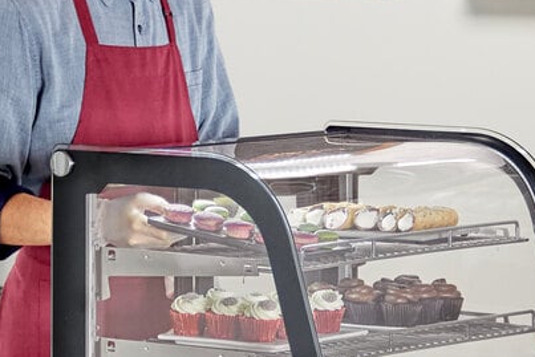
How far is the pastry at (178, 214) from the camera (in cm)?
505.7
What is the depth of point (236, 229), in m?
4.995
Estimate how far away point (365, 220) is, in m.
5.172
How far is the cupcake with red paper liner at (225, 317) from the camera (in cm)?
506.6
